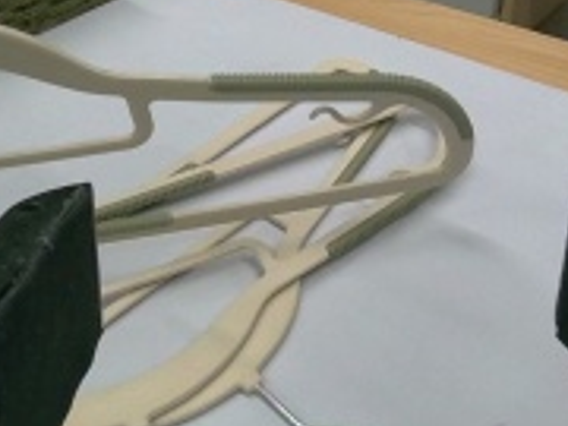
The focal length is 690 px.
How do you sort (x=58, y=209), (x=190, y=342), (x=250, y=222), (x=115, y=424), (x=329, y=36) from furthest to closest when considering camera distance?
1. (x=329, y=36)
2. (x=250, y=222)
3. (x=190, y=342)
4. (x=115, y=424)
5. (x=58, y=209)

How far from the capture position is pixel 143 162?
0.375 meters

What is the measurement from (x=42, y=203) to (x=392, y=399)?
0.197 m

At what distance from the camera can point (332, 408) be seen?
0.257 meters

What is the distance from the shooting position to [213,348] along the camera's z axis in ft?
0.913

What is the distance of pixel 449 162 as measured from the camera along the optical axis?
32.6 cm

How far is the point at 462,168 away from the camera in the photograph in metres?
0.330

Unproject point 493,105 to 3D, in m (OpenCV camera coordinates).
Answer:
(0.120, -0.062, 0.394)

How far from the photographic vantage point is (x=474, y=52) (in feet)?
1.566

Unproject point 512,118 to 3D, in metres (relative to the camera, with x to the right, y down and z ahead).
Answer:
(0.128, -0.053, 0.384)

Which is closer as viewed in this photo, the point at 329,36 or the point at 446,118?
the point at 446,118

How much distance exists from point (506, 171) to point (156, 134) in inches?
7.60

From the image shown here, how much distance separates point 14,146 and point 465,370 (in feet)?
0.905

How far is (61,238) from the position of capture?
0.278 ft

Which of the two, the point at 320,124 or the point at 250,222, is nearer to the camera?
the point at 250,222

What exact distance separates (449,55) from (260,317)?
23.8 centimetres

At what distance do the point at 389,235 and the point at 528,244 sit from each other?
0.203ft

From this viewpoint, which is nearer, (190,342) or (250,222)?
(190,342)

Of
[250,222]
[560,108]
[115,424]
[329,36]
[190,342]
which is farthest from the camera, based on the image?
[329,36]

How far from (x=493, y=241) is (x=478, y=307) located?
41 mm

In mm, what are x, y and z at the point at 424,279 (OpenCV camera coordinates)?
(61, 29, 301)

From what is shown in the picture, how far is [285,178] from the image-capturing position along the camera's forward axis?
35.8 centimetres

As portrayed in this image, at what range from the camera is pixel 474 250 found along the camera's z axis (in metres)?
0.312
